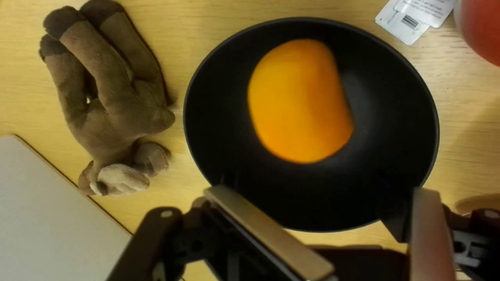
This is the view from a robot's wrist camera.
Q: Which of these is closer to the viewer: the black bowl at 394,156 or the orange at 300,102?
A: The orange is closer to the camera.
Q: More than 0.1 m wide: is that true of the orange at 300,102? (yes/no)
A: No
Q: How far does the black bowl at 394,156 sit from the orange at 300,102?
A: They're about 10.0 cm apart.
